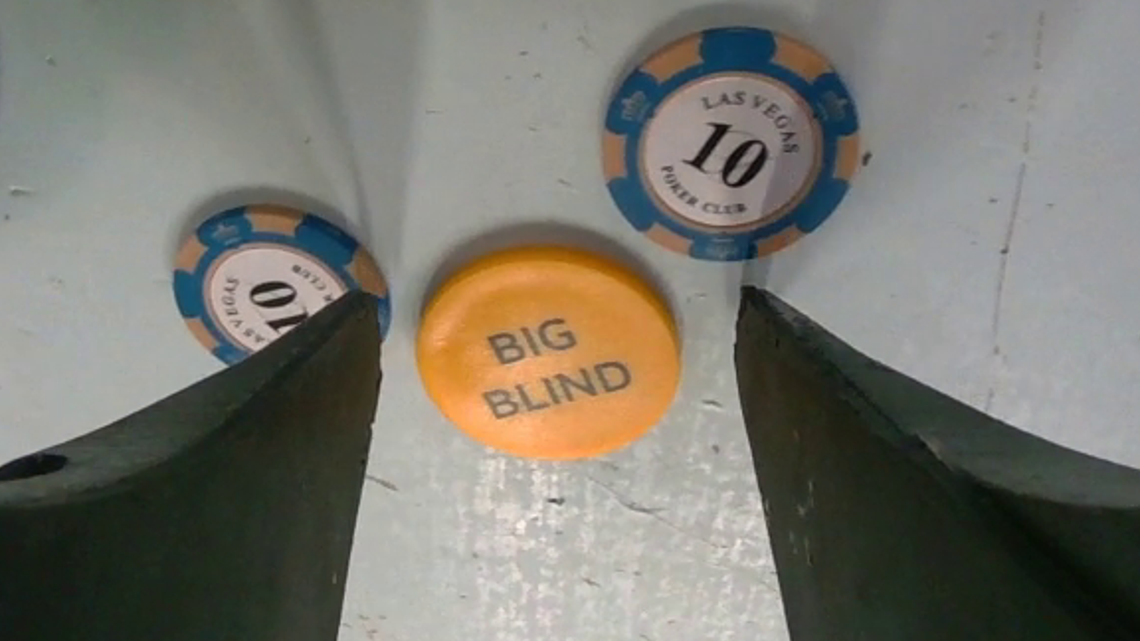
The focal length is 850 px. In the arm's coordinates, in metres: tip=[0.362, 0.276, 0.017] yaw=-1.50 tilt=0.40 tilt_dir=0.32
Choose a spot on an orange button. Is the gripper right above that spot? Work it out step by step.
Orange button: pixel (549, 343)
Going straight down, the gripper lands at: (556, 305)
Error right in the picture ~ -0.002 m
Error up in the picture ~ -0.008 m
Picture right, in the arm's axes = (cos(yaw), sin(yaw)) = (cos(-1.50), sin(-1.50)) = (0.071, -0.997)
Picture up, in the arm's axes = (-sin(yaw), cos(yaw)) = (0.997, 0.071)
Move = error right * picture right + error up * picture up = -0.002 * (0.071, -0.997) + (-0.008) * (0.997, 0.071) = (-0.008, 0.001) m
Target = tip + move = (0.362, 0.276) + (-0.008, 0.001) = (0.354, 0.277) m
Distance to move = sqrt((-0.008)**2 + 0.001**2) = 0.008 m
Lined up (within 0.02 m)? 0.008 < 0.02, so yes
